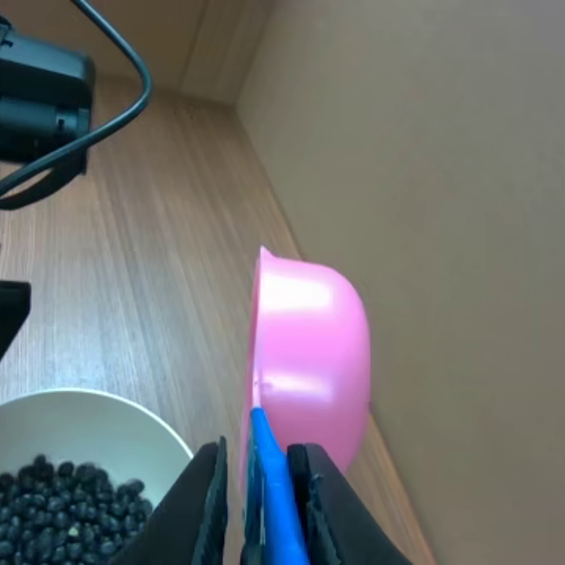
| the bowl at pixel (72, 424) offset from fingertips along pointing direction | 20cm |
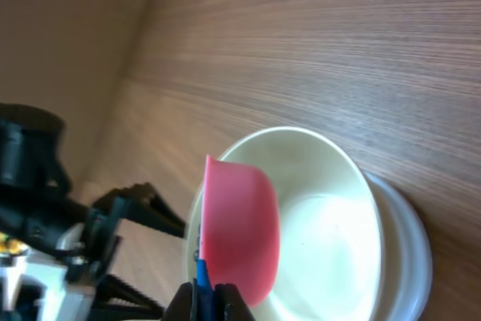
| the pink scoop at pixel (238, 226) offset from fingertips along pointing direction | 4cm |
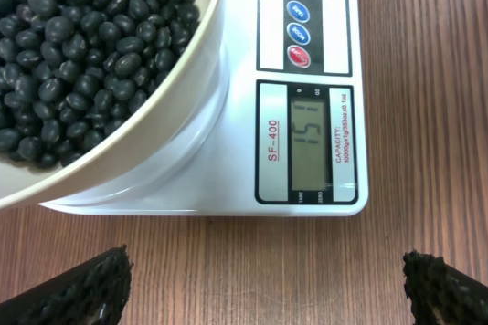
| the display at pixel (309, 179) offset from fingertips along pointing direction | 7cm |
